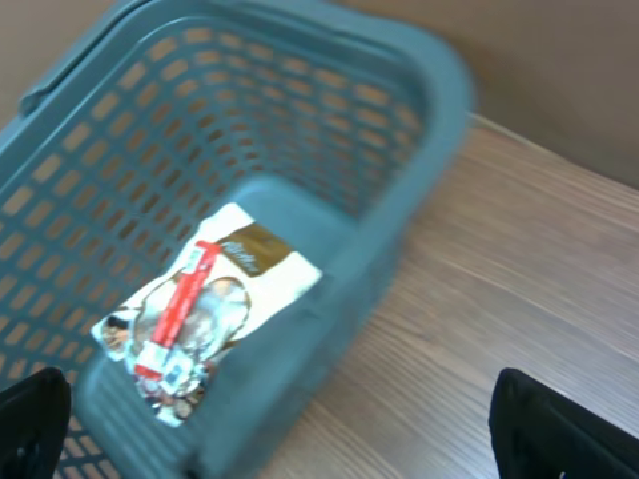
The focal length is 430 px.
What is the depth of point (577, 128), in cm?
46.8
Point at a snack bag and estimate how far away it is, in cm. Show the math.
Location: (238, 274)
Endpoints: (134, 377), (275, 237)
Size in the image = √((275 - 134)² + (377 - 237)²) = 199 px
Real size ≈ 21.2 cm
Distance = focal length × real size / size in the image = 430 × 21.2 / 199 = 45.8 cm
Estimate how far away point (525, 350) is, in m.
0.42
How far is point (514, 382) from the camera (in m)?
0.09
